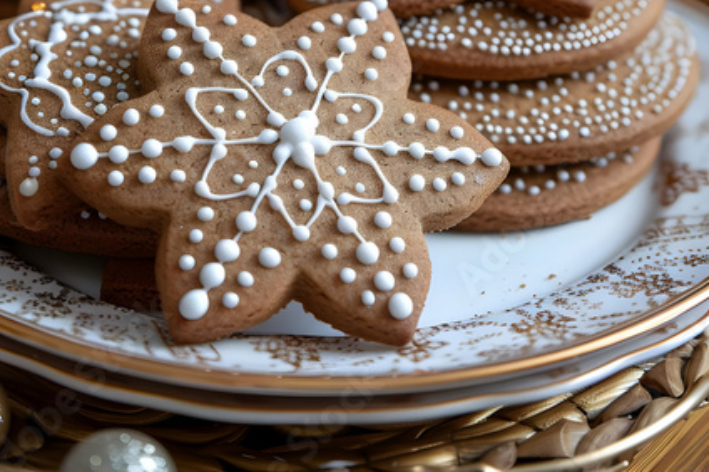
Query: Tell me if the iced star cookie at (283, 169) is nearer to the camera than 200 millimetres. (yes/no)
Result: No.
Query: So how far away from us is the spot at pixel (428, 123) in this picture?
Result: 354 millimetres.
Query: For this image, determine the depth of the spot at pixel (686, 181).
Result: 391 millimetres.
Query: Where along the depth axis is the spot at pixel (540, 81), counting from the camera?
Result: 384 millimetres.
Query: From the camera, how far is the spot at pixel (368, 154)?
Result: 347 millimetres.
